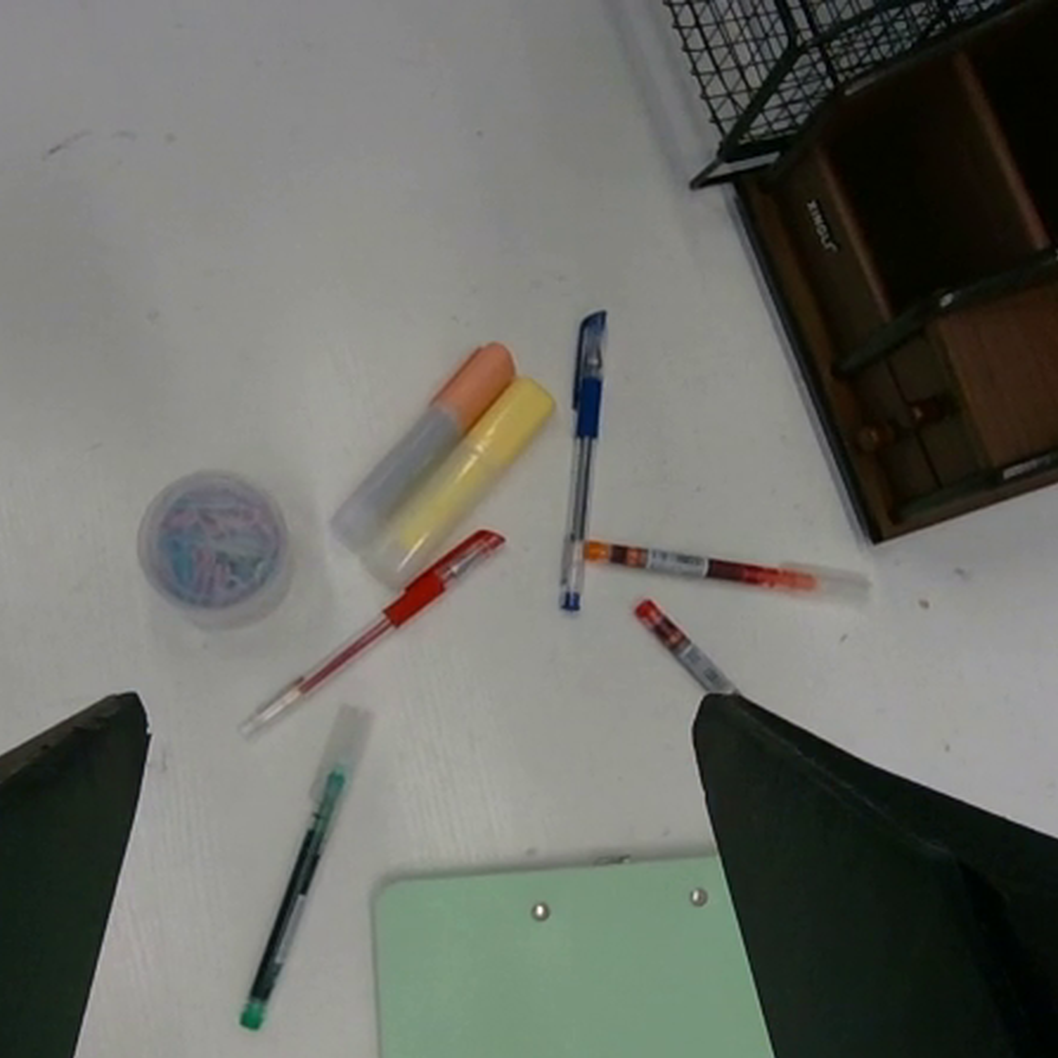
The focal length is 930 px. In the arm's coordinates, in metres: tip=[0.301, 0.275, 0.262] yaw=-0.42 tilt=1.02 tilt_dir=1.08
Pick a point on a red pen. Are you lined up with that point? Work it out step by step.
Red pen: pixel (479, 545)
Where the gripper would land, going straight down: (351, 733)
Offset right in the picture ~ 0.057 m
Offset up in the picture ~ 0.085 m
Picture right, in the arm's axes = (cos(yaw), sin(yaw)) = (cos(-0.42), sin(-0.42)) = (0.913, -0.408)
Picture up, in the arm's axes = (-sin(yaw), cos(yaw)) = (0.408, 0.913)
Move = offset right * picture right + offset up * picture up = 0.057 * (0.913, -0.408) + 0.085 * (0.408, 0.913) = (0.087, 0.054) m
Goal = tip + move = (0.301, 0.275) + (0.087, 0.054) = (0.388, 0.329) m
Distance to move = sqrt(0.087**2 + 0.054**2) = 0.102 m
Lined up (within 0.02 m)? 0.102 >= 0.02, so no
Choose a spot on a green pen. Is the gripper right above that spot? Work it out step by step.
Green pen: pixel (349, 734)
Where the gripper would land, going straight down: (351, 733)
Offset right in the picture ~ -0.002 m
Offset up in the picture ~ -0.001 m
Picture right, in the arm's axes = (cos(yaw), sin(yaw)) = (cos(-0.42), sin(-0.42)) = (0.913, -0.408)
Picture up, in the arm's axes = (-sin(yaw), cos(yaw)) = (0.408, 0.913)
Move = offset right * picture right + offset up * picture up = -0.002 * (0.913, -0.408) + (-0.001) * (0.408, 0.913) = (-0.002, 0.000) m
Goal = tip + move = (0.301, 0.275) + (-0.002, 0.000) = (0.299, 0.275) m
Distance to move = sqrt((-0.002)**2 + 0.000**2) = 0.002 m
Lined up (within 0.02 m)? 0.002 < 0.02, so yes
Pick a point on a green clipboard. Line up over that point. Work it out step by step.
Green clipboard: pixel (564, 1000)
Where the gripper would land, going straight down: (351, 733)
Offset right in the picture ~ 0.093 m
Offset up in the picture ~ -0.116 m
Picture right, in the arm's axes = (cos(yaw), sin(yaw)) = (cos(-0.42), sin(-0.42)) = (0.913, -0.408)
Picture up, in the arm's axes = (-sin(yaw), cos(yaw)) = (0.408, 0.913)
Move = offset right * picture right + offset up * picture up = 0.093 * (0.913, -0.408) + (-0.116) * (0.408, 0.913) = (0.038, -0.144) m
Goal = tip + move = (0.301, 0.275) + (0.038, -0.144) = (0.339, 0.131) m
Distance to move = sqrt(0.038**2 + (-0.144)**2) = 0.149 m
Lined up before moving (within 0.02 m)? 0.149 >= 0.02, so no
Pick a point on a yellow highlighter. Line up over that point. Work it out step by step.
Yellow highlighter: pixel (427, 519)
Where the gripper would land, going straight down: (351, 733)
Offset right in the picture ~ 0.033 m
Offset up in the picture ~ 0.096 m
Picture right, in the arm's axes = (cos(yaw), sin(yaw)) = (cos(-0.42), sin(-0.42)) = (0.913, -0.408)
Picture up, in the arm's axes = (-sin(yaw), cos(yaw)) = (0.408, 0.913)
Move = offset right * picture right + offset up * picture up = 0.033 * (0.913, -0.408) + 0.096 * (0.408, 0.913) = (0.069, 0.074) m
Goal = tip + move = (0.301, 0.275) + (0.069, 0.074) = (0.370, 0.349) m
Distance to move = sqrt(0.069**2 + 0.074**2) = 0.101 m
Lined up before moving (within 0.02 m)? 0.101 >= 0.02, so no
